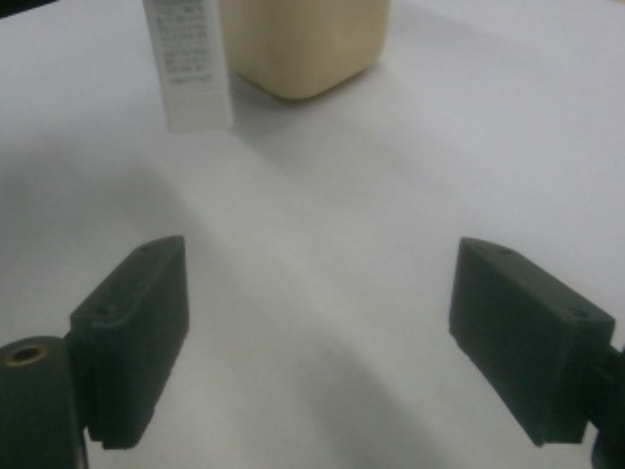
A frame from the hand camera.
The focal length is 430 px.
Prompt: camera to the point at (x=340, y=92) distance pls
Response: That's 0.250 m.

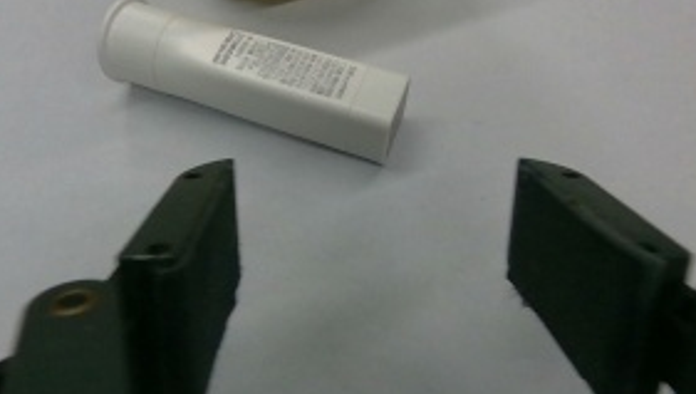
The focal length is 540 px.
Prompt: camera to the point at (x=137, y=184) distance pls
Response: That's 0.152 m.

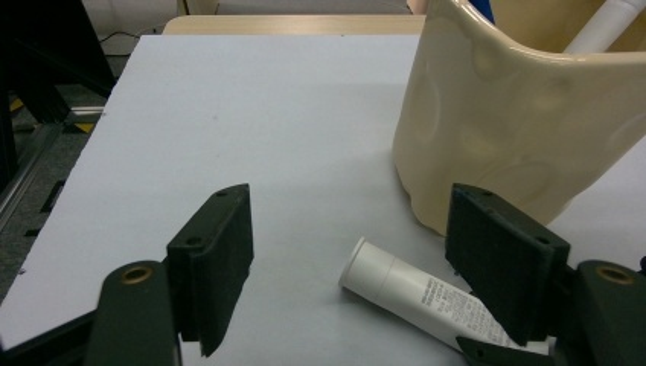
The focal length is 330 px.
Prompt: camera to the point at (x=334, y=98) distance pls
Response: That's 0.272 m.

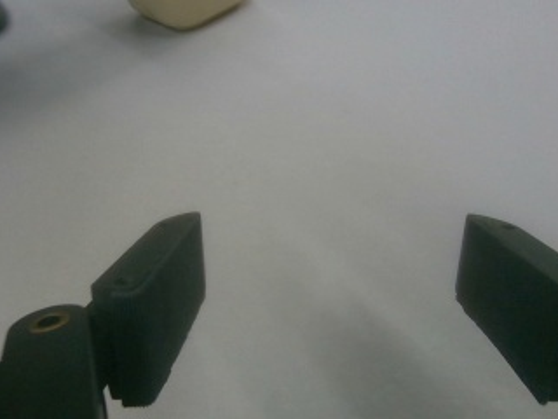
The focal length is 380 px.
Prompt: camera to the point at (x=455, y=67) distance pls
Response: That's 0.227 m.

